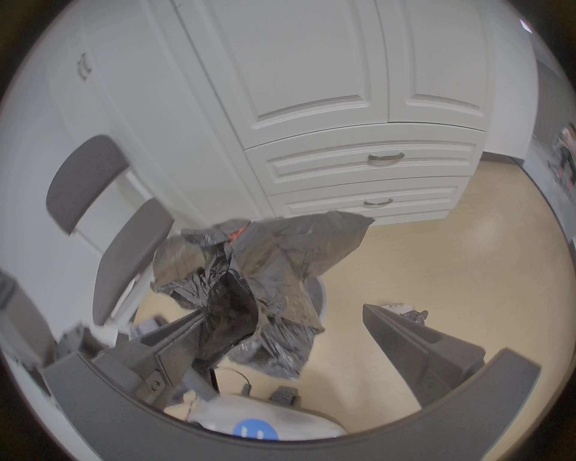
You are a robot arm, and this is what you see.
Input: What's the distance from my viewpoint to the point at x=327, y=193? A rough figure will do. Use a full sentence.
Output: The camera depth at the point at x=327, y=193 is 52 cm.
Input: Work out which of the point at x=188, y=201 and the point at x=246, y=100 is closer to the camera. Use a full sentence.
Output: Between the point at x=188, y=201 and the point at x=246, y=100, the one that comes first in depth is the point at x=246, y=100.
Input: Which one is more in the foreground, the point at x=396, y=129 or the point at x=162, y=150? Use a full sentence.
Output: Between the point at x=396, y=129 and the point at x=162, y=150, the one more in the foreground is the point at x=396, y=129.
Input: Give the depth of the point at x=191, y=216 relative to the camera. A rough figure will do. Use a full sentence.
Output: The distance between the camera and the point at x=191, y=216 comes out to 68 cm.
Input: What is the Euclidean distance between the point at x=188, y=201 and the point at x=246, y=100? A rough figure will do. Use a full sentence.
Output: The direct distance between the point at x=188, y=201 and the point at x=246, y=100 works out to 48 cm.
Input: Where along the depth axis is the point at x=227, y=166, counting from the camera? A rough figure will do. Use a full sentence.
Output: The camera sees the point at x=227, y=166 at a depth of 45 cm.
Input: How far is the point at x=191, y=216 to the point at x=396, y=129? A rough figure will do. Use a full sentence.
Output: Taking depth into account, the point at x=191, y=216 and the point at x=396, y=129 are 86 cm apart.
